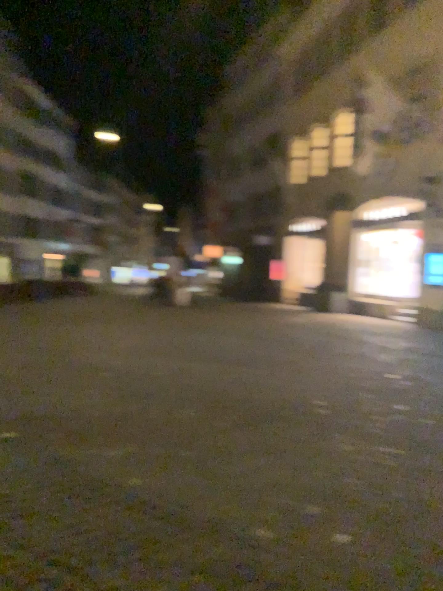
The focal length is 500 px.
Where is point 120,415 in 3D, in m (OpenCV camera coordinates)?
(-0.96, 1.21, 4.77)

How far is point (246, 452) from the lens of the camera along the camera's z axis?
397 cm

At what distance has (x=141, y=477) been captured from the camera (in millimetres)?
3490

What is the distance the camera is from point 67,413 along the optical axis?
480 cm

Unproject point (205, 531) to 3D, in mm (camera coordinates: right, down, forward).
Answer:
(-86, 1371, 2830)

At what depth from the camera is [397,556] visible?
8.66ft

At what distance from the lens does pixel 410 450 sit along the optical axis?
4066 millimetres

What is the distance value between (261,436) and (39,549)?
7.02 feet

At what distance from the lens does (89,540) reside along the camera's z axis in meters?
2.72

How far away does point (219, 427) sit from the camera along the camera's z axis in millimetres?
4539

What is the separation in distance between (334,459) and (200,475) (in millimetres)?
1073

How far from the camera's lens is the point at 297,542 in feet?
8.98

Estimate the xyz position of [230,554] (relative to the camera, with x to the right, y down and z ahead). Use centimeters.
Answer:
(5, 139, 262)

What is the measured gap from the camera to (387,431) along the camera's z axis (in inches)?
177
